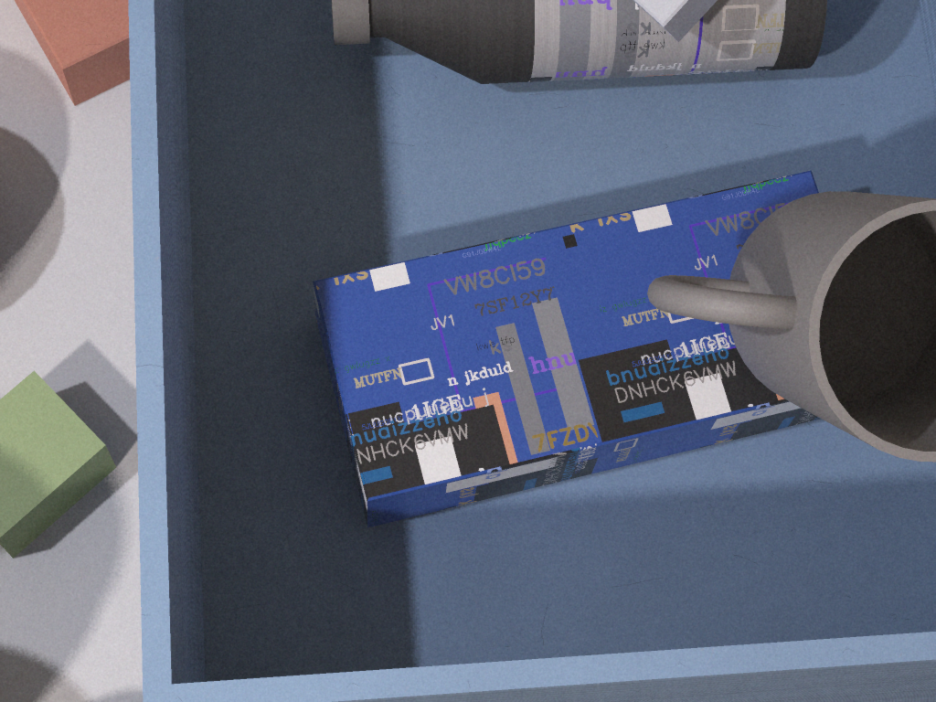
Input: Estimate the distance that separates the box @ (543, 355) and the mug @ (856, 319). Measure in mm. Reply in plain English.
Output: Best guess: 106 mm.
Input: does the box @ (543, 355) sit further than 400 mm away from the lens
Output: Yes
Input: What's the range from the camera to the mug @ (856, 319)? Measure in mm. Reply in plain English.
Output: 635 mm, roughly.
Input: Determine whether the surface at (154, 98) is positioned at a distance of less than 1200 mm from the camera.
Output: Yes
